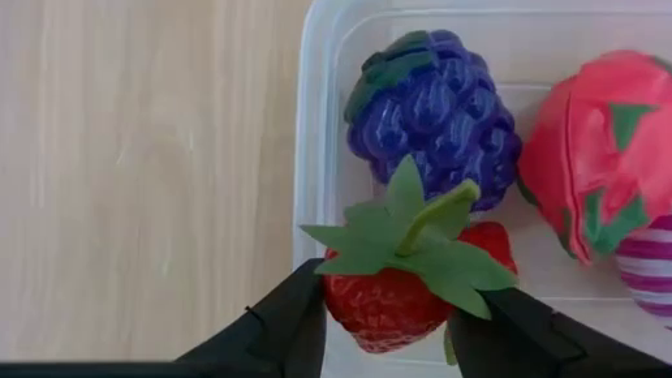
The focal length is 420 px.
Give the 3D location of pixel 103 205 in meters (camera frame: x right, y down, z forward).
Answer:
(-0.094, 0.007, 0.171)

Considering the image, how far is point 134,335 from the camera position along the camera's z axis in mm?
169

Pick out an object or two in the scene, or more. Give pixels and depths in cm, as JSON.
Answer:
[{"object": "red-pink fruit", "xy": [610, 150], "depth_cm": 11.0}, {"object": "leaf cap", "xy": [410, 241], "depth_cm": 8.6}, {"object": "red strawberry", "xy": [401, 293], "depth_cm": 8.5}]

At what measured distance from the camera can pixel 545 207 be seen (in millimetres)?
125

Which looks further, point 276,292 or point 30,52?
point 30,52

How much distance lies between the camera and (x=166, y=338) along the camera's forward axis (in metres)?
0.17

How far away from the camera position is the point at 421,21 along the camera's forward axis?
16.7 cm

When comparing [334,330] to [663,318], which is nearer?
[663,318]

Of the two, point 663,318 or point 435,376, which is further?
point 435,376

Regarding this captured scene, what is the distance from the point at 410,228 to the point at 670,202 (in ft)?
0.27

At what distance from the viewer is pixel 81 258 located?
6.73 inches

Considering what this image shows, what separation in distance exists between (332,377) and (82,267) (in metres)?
0.11

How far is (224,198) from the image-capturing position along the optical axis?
16.9 centimetres

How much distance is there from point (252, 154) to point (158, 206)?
4.3 cm

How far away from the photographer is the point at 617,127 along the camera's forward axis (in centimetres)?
11.1

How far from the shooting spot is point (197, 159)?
0.17 metres

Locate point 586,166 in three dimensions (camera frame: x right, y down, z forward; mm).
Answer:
(68, -6, 113)

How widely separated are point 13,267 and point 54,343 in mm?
35
